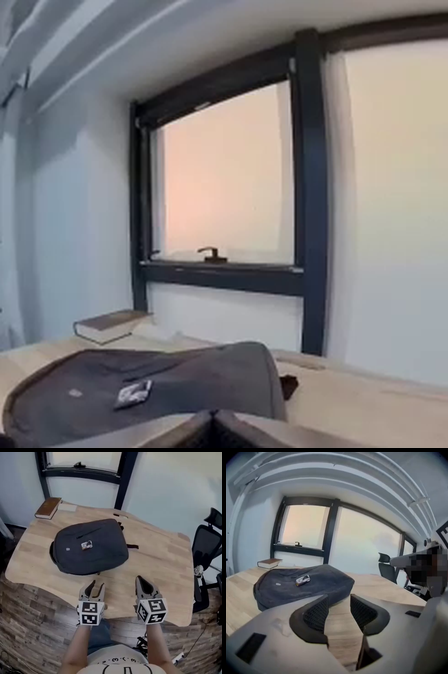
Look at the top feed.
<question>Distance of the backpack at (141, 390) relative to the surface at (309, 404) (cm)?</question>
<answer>28.6 centimetres.</answer>
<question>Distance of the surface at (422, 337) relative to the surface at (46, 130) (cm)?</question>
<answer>202.3 centimetres.</answer>
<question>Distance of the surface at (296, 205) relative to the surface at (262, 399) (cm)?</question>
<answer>69.4 centimetres.</answer>
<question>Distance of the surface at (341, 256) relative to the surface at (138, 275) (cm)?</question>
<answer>93.9 centimetres.</answer>
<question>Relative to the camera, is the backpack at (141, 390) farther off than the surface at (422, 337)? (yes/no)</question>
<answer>No.</answer>
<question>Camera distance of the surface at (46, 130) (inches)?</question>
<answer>57.5 inches.</answer>
